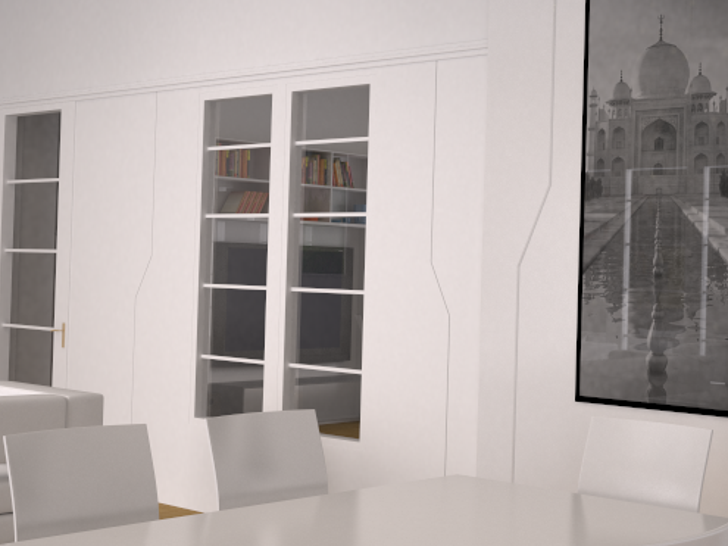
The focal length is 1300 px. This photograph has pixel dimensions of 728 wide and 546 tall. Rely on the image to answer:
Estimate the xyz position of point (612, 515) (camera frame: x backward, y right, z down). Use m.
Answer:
(-3.77, 0.72, 0.71)

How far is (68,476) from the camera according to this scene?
154 inches

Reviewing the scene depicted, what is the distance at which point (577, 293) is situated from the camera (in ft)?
18.2

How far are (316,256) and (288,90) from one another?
3.05ft

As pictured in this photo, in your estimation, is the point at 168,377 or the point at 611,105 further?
the point at 168,377

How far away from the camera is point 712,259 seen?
16.6 ft

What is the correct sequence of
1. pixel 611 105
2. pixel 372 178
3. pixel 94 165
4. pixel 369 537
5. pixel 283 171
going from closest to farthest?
pixel 369 537
pixel 611 105
pixel 372 178
pixel 283 171
pixel 94 165

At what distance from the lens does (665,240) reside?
5231 millimetres

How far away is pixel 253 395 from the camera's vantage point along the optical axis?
7385 millimetres

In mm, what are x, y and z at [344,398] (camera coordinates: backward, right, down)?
(-6866, -96, 653)

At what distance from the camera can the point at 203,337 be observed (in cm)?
771

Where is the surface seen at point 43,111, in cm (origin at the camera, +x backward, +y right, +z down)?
(-888, -212, -108)

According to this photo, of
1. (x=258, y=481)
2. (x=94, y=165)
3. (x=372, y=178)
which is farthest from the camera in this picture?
(x=94, y=165)

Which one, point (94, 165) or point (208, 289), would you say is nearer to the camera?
point (208, 289)

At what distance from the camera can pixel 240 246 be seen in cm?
749

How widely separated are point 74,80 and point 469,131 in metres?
3.44

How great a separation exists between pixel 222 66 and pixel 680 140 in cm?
322

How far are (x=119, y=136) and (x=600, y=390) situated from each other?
401 cm

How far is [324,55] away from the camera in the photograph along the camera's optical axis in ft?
22.8

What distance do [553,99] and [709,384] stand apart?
1.45 metres

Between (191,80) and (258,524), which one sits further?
(191,80)

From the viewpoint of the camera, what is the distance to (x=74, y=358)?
857 centimetres

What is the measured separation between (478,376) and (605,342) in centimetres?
89
